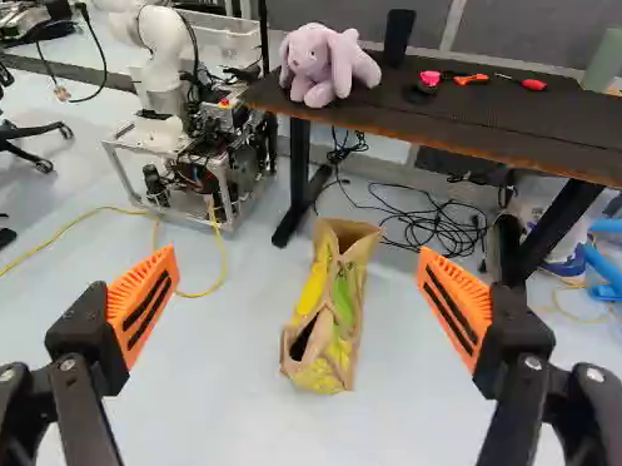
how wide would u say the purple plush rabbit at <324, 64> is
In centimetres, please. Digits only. 23.3
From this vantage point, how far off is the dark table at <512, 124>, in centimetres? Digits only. 73.9
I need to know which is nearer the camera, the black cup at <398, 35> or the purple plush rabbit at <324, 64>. purple plush rabbit
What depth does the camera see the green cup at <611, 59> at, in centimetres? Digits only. 84.9
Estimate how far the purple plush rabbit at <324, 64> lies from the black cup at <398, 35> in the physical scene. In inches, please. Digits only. 15.9
